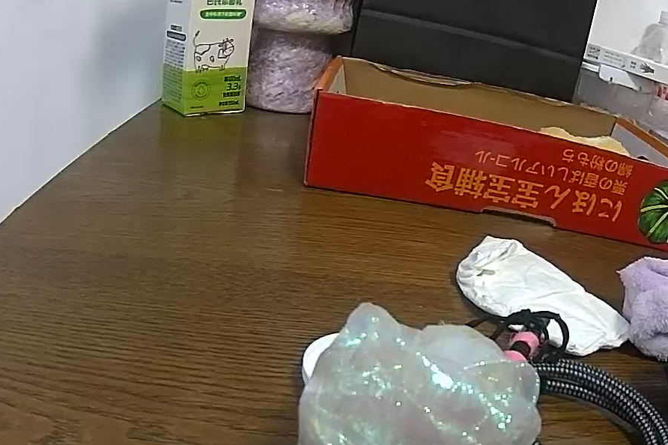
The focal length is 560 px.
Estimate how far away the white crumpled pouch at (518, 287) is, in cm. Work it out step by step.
Actual size: about 9.2 cm
Edges: (468, 254), (609, 349)
Apparent size = sqrt((609 - 468)^2 + (349 - 254)^2) = 170 px
Depth = focal length * actual size / apparent size = 560 * 9.2 / 170 = 30.3 cm
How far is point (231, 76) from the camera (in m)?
0.523
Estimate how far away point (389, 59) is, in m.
0.562
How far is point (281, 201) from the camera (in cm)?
36.1
